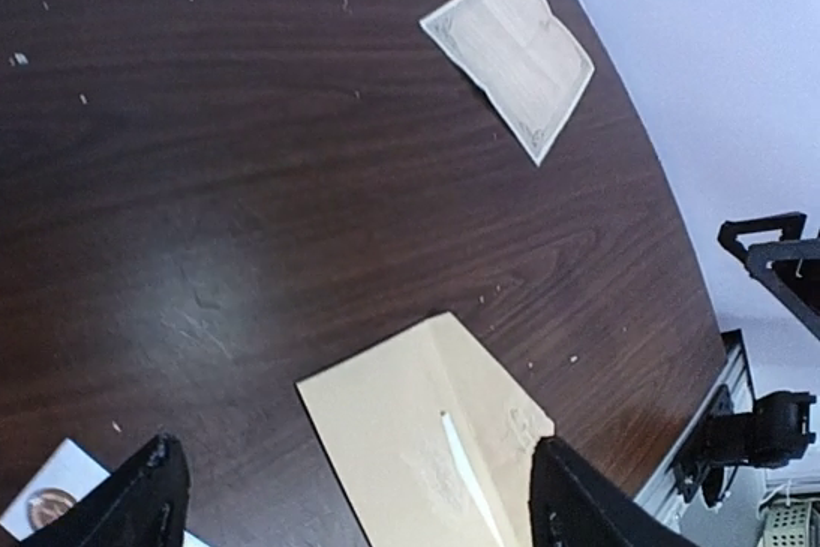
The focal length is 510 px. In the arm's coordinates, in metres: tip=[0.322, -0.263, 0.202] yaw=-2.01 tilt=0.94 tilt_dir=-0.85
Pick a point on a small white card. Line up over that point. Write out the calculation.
Small white card: pixel (72, 474)
Where the gripper would land: (186, 423)
Offset right in the picture ≈ -0.063 m
Offset up in the picture ≈ -0.036 m
Picture right, in the arm's axes = (cos(yaw), sin(yaw)) = (cos(-2.01), sin(-2.01)) = (-0.425, -0.905)
Picture up, in the arm's axes = (-sin(yaw), cos(yaw)) = (0.905, -0.425)
Move = offset right × picture right + offset up × picture up = -0.063 × (-0.425, -0.905) + (-0.036) × (0.905, -0.425) = (-0.006, 0.072) m
Target = tip + move = (0.322, -0.263) + (-0.006, 0.072) = (0.316, -0.191) m
Length of the move = √((-0.006)² + 0.072²) = 0.072 m
Lined up already (within 0.02 m)? 0.072 ≥ 0.02, so no
